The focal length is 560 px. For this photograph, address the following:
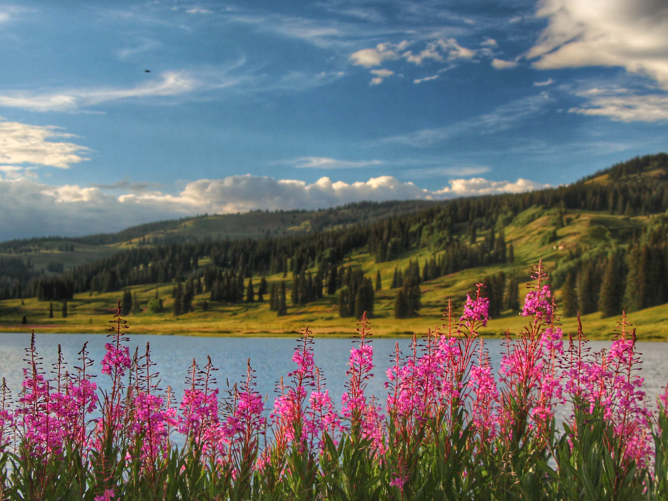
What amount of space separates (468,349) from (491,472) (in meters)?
1.57

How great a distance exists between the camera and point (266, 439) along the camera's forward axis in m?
9.08

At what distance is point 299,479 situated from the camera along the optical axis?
762 centimetres

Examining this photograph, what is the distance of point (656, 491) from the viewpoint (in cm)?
703

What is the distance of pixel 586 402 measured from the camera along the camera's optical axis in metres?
7.86

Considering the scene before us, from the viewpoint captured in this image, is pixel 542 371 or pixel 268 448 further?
pixel 268 448

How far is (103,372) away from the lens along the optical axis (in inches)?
274

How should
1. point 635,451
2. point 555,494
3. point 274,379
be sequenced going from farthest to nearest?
1. point 274,379
2. point 635,451
3. point 555,494

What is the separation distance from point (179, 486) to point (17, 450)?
2.57 metres

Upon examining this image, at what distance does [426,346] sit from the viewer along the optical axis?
8.31 metres

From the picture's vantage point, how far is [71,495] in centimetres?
675

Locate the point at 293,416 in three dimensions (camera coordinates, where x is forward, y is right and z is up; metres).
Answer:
(7.54, -0.56, -2.24)

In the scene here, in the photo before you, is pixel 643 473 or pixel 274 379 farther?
pixel 274 379

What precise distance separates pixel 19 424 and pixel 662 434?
27.4 feet

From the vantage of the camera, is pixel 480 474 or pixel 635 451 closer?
pixel 480 474

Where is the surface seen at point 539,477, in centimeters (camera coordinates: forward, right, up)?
(696, 242, -270)

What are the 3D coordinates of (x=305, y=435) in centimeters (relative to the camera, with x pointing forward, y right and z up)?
(761, -41, -251)

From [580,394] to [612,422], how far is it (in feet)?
2.41

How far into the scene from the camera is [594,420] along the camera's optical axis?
7330 mm

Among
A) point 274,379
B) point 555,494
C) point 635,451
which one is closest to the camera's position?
point 555,494

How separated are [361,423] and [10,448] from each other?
24.2ft

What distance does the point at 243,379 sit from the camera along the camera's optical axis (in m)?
47.9

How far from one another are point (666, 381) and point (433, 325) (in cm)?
4715
